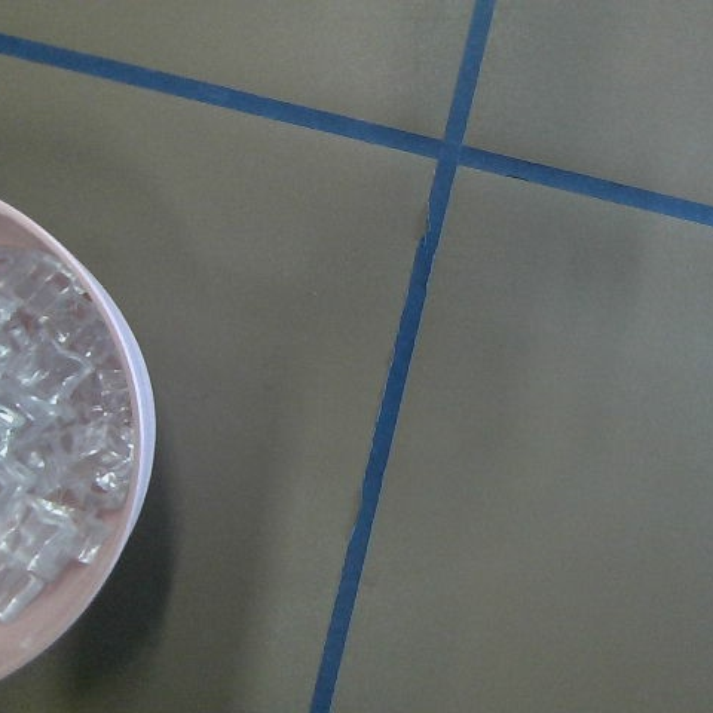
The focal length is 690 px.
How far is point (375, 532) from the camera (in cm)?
35.6
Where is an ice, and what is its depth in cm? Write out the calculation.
Position in the image: (33, 394)
Edge pixels: (34, 251), (34, 596)
Apparent size = 596 - 251 = 345 px
Real size ≈ 14.9 cm
Depth = focal length × real size / apparent size = 690 × 14.9 / 345 = 29.8 cm
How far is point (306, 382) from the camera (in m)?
0.353
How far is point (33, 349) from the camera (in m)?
0.292
